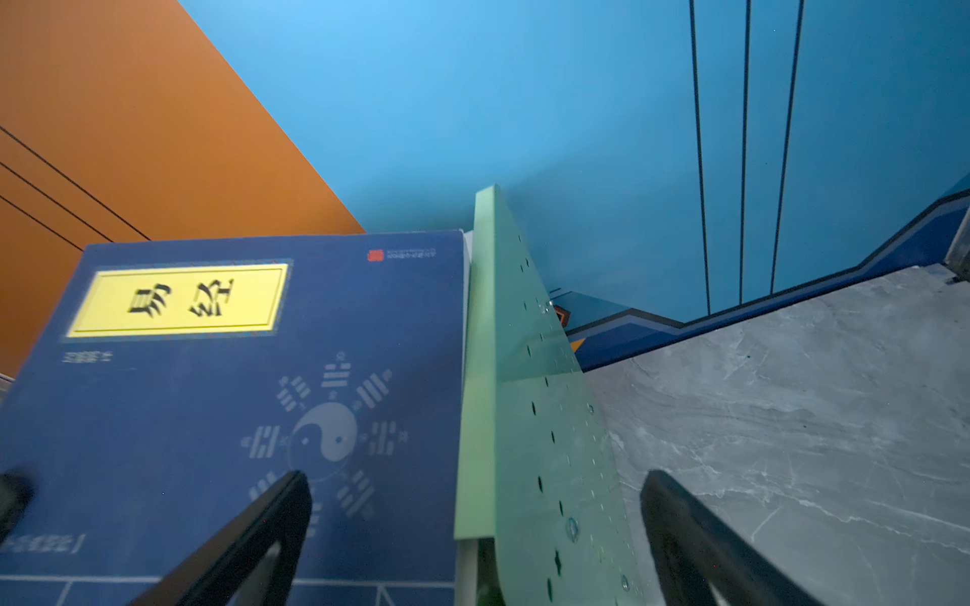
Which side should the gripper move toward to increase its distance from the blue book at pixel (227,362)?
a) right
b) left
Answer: a
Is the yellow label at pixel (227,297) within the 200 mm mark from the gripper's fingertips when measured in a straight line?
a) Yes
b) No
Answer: a
